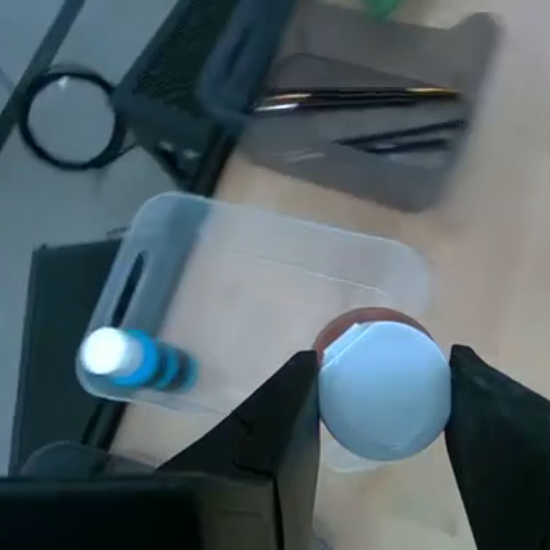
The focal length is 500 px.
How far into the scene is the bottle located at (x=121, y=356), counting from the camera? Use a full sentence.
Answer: The range from the camera to the bottle located at (x=121, y=356) is 27.7cm.
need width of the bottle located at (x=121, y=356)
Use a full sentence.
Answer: In reality, the bottle located at (x=121, y=356) is 3.2cm wide.
